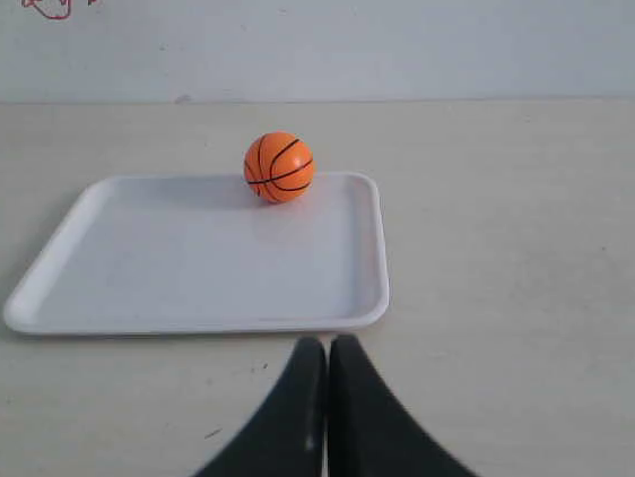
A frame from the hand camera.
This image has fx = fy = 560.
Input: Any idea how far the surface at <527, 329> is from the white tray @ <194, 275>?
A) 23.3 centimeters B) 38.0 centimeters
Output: A
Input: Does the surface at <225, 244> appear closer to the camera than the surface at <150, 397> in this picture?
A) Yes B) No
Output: B
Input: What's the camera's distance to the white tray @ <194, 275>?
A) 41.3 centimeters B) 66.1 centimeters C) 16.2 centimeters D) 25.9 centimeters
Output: A
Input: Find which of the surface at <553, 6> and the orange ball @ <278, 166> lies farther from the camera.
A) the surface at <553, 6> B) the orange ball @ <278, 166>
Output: A
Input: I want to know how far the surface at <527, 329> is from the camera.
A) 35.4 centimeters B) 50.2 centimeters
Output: A
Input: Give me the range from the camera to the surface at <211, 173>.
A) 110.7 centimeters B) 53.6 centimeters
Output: B
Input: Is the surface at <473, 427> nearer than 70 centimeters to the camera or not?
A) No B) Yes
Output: B
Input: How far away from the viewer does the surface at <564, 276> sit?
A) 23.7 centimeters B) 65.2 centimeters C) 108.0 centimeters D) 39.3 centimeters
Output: D
